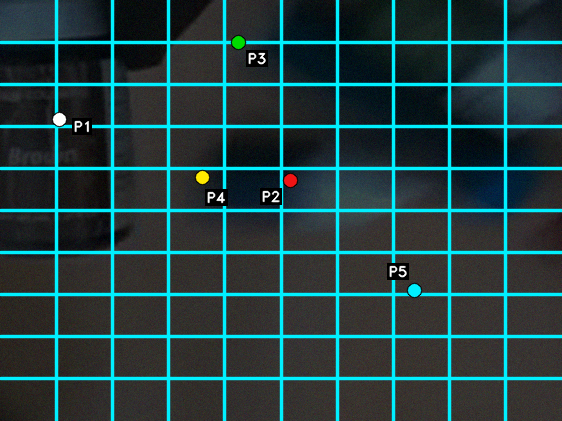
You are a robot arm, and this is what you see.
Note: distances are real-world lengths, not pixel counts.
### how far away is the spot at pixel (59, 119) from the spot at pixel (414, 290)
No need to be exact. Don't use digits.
One hundred forty-nine millimetres.

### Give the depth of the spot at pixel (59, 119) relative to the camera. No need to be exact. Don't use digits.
Ninety-five millimetres.

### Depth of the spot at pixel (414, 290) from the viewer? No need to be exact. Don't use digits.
Two hundred thirty millimetres.

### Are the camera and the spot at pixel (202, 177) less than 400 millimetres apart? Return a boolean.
True

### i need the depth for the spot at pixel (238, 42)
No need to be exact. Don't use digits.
Two hundred seven millimetres.

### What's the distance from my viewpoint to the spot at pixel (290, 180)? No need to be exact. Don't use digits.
Two hundred six millimetres.

